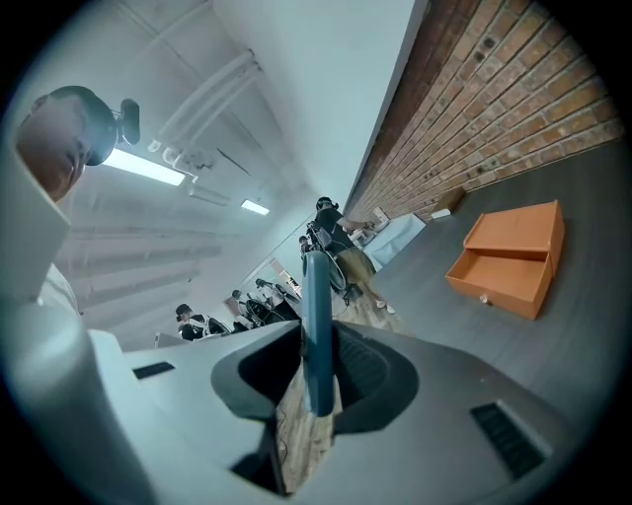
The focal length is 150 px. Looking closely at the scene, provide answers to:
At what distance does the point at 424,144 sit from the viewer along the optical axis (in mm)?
654

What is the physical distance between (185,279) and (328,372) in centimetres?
563.7

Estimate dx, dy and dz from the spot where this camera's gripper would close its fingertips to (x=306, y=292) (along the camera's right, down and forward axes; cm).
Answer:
(0.1, -2.5, -0.8)

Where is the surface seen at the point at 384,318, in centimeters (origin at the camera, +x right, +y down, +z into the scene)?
(80.4, 79.2, 157.2)

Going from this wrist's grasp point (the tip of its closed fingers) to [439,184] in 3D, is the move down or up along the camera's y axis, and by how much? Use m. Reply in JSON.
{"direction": "up", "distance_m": 0.494}

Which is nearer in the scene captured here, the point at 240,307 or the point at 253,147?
the point at 253,147

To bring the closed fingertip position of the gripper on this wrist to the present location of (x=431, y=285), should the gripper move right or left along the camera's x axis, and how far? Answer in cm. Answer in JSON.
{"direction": "right", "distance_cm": 38.6}

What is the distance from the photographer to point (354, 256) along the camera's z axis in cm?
153.3

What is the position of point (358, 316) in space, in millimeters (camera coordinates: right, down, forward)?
(636, 972, 2062)

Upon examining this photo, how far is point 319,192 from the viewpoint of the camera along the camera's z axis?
3.969 metres

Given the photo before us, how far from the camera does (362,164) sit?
4.213 ft

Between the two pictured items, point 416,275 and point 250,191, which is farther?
point 250,191

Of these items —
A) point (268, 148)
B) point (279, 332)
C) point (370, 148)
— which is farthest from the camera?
point (268, 148)

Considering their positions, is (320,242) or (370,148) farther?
(320,242)

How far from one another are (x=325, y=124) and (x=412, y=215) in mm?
1184

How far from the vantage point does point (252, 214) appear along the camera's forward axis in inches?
164.29

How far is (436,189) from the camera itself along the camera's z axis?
32.83 inches

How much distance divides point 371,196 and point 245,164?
7.387ft

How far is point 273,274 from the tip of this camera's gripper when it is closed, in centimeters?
506.3

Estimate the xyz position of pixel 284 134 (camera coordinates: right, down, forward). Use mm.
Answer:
(-544, -2030, 2187)

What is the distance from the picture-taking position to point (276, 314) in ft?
8.193

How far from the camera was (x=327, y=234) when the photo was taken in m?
1.570

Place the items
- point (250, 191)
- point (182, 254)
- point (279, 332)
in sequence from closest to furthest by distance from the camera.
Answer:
point (279, 332) → point (250, 191) → point (182, 254)

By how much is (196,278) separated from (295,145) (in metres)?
5.080

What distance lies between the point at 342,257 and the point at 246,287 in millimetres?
4493

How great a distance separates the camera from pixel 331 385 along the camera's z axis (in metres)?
0.078

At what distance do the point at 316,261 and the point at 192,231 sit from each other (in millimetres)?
3969
